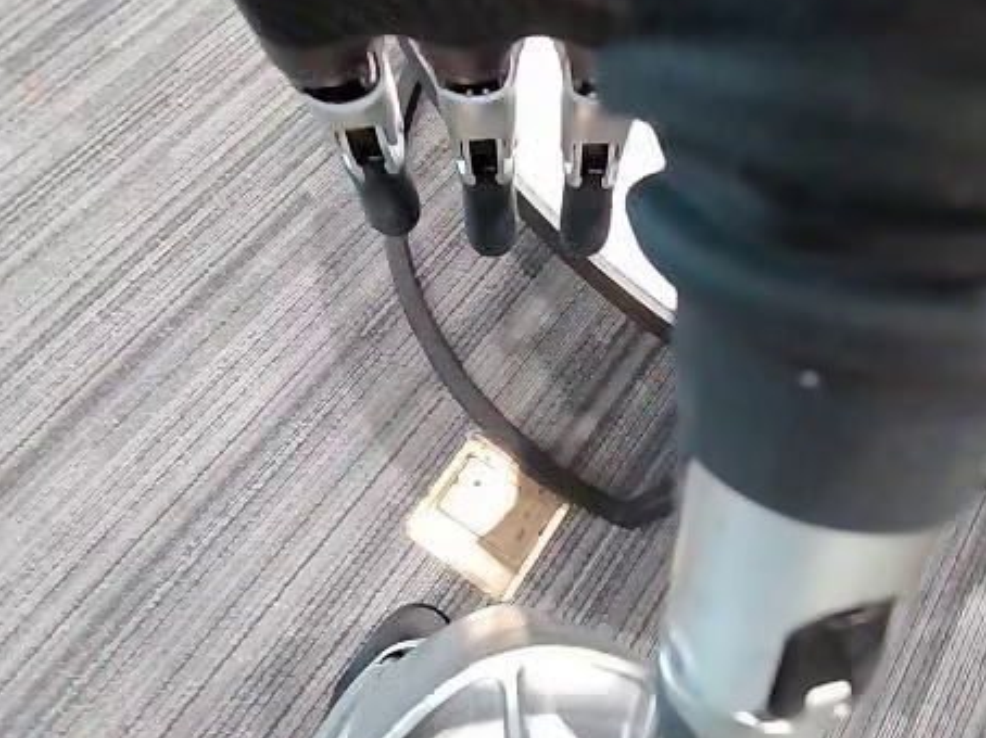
Does the brass floor plate at pixel x=485, y=506 have a width larger than 50 millimeters? yes
